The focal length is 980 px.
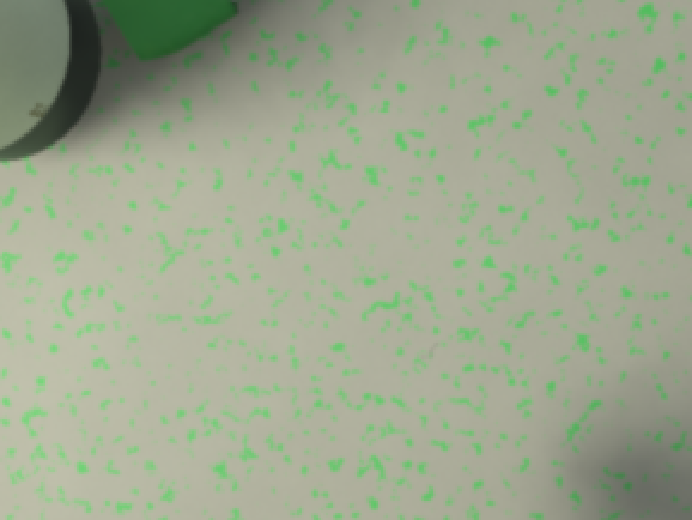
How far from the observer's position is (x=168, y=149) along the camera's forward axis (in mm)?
191

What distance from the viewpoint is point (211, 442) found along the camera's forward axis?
0.193m

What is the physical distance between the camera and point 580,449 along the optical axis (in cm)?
18.4

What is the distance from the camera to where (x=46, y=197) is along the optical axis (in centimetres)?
19.5

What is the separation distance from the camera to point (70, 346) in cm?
19.5

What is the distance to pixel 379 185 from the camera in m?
0.186

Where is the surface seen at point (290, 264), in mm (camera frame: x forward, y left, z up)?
(189, 10, -1)

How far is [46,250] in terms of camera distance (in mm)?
195

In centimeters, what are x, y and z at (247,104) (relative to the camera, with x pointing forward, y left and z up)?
(18.9, 1.8, 2.9)

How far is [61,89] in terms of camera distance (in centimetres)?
17.9

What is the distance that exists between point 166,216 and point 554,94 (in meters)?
0.077

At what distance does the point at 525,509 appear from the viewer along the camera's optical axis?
0.186 meters

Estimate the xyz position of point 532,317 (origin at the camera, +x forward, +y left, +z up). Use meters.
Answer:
(0.184, -0.036, -0.011)
